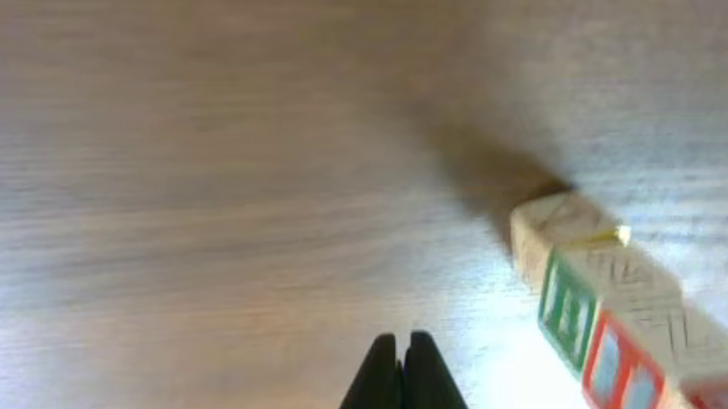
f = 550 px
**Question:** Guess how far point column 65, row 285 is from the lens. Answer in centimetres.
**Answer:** 19.1 cm

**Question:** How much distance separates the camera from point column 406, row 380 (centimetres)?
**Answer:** 7.9 cm

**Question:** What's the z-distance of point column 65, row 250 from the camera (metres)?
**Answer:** 0.185 m

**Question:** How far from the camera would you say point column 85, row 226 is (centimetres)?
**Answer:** 18.3 cm

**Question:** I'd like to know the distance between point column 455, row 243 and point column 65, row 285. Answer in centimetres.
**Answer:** 13.4 cm

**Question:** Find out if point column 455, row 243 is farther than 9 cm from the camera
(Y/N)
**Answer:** Y

